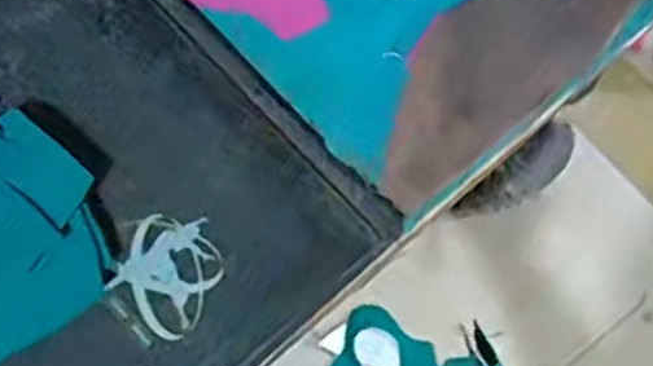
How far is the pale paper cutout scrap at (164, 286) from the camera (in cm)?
35.4
